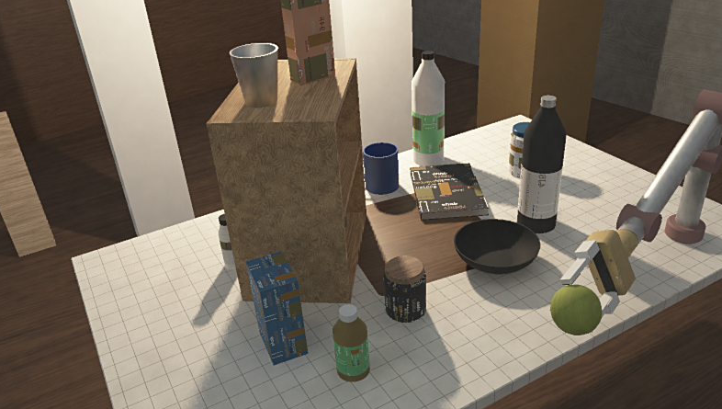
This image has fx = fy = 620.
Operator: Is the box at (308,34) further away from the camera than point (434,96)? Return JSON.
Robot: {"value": false}
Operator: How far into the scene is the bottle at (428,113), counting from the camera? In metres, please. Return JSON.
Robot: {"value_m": 1.64}
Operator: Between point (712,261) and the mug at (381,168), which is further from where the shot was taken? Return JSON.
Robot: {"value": "mug at (381,168)"}
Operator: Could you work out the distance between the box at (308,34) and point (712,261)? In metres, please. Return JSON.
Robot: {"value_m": 0.95}
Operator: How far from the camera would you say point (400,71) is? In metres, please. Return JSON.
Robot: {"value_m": 2.81}
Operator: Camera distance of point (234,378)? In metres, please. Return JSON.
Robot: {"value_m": 1.09}
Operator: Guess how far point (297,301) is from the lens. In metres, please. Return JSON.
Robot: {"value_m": 1.06}
